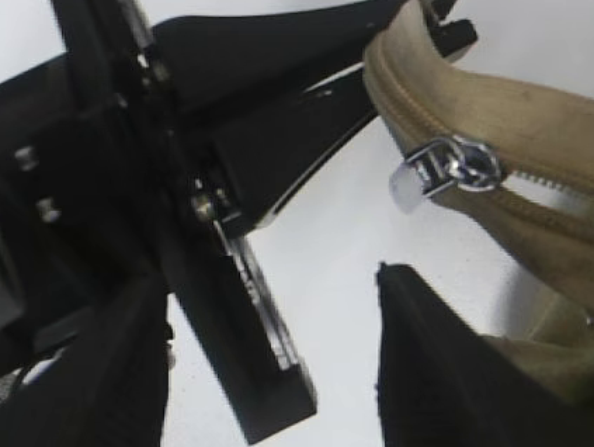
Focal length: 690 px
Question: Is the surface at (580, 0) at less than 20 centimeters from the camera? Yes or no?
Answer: no

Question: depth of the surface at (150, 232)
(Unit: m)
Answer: ~0.14 meters

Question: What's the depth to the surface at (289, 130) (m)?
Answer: ~0.14 meters

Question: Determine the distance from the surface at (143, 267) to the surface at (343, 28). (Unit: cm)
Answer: ~7 centimeters

